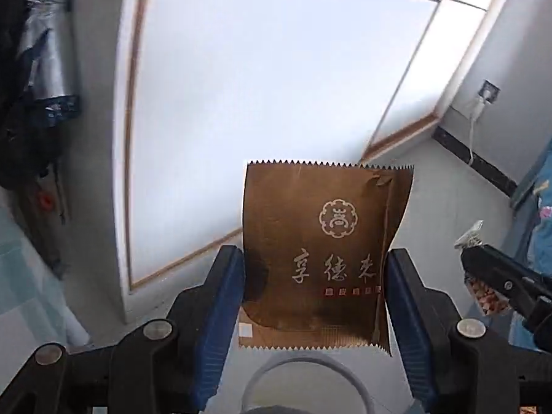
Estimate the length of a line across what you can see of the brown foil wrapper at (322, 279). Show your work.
Physical span ~ 6.1 cm
Opposite edges: (319, 347), (328, 163)
Span in the image = sqrt((328 - 319)**2 + (347 - 163)**2) = 184 px
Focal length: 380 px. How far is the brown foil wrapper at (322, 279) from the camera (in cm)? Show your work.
Distance from the camera = focal length * physical span / span in the image = 380 * 6.1 / 184 = 12.6 cm
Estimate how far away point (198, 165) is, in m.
0.557
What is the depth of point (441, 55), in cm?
120.2
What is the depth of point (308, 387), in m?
0.526
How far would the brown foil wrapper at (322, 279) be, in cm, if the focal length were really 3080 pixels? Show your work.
Distance from the camera = focal length * physical span / span in the image = 3080 * 6.1 / 184 = 102.1 cm
